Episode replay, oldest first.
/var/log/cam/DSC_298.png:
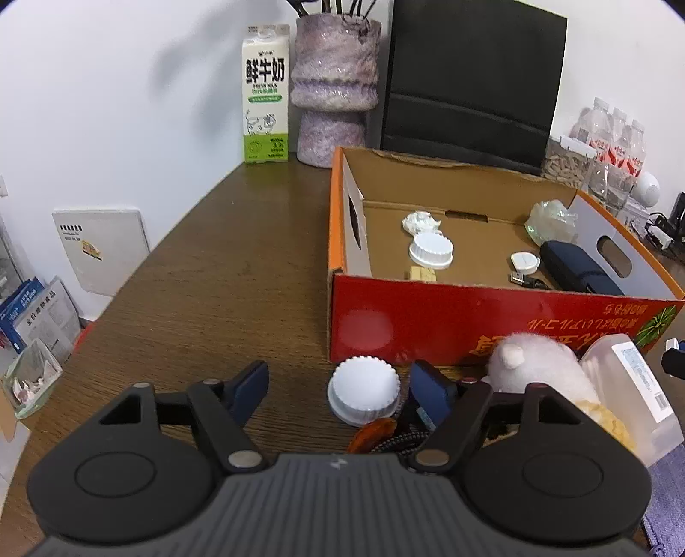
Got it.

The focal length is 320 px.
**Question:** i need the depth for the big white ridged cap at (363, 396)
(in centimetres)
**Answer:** 16.1

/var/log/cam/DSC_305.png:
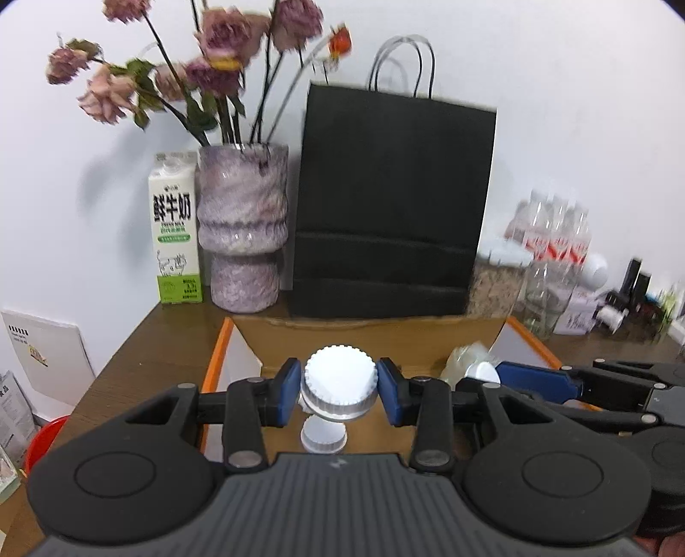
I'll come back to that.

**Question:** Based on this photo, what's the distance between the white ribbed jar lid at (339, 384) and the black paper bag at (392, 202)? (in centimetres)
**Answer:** 32.4

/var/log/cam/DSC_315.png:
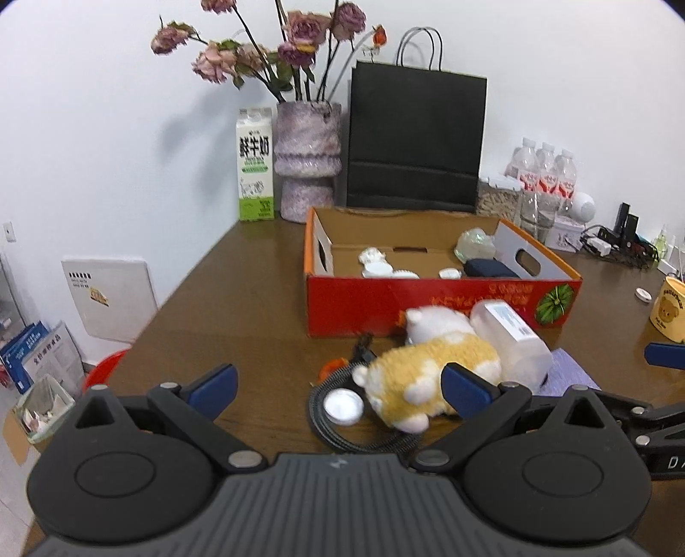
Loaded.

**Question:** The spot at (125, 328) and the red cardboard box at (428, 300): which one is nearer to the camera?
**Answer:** red cardboard box at (428, 300)

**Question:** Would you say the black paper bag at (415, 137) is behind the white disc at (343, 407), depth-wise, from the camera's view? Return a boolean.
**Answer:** True

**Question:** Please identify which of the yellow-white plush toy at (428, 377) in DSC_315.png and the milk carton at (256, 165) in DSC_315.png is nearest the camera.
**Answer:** yellow-white plush toy

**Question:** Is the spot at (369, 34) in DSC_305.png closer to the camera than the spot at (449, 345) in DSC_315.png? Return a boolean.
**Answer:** False

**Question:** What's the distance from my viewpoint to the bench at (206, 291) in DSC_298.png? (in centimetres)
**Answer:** 24.4

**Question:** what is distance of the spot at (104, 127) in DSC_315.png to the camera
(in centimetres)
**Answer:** 62.1

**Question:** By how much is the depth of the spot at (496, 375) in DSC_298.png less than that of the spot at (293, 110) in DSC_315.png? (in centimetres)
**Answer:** 36.1

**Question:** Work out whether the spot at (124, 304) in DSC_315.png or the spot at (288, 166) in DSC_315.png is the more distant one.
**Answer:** spot at (124, 304) in DSC_315.png

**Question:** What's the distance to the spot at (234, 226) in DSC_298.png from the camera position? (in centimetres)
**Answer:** 32.4

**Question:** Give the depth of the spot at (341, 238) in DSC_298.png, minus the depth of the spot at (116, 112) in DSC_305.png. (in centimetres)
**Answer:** -7.7

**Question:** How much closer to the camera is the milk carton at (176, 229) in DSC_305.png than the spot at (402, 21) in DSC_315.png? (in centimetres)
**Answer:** 8.0

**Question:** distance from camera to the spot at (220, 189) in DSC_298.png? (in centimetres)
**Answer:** 40.0

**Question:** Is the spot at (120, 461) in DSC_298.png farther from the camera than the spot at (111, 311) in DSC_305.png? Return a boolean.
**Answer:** False

